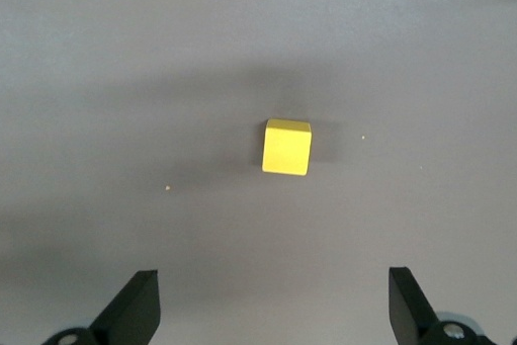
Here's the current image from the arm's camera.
How far ahead of the fingertips is the small bright yellow cube at pixel [287, 142], measured along the gripper's pointing direction, in inches? A rough figure will do. Format: JSON
Answer:
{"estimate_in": 10}
in gripper-cam coordinates, is the small bright yellow cube at pixel [287, 142] an up move or a down move? Format: JSON
Answer:
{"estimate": "up"}
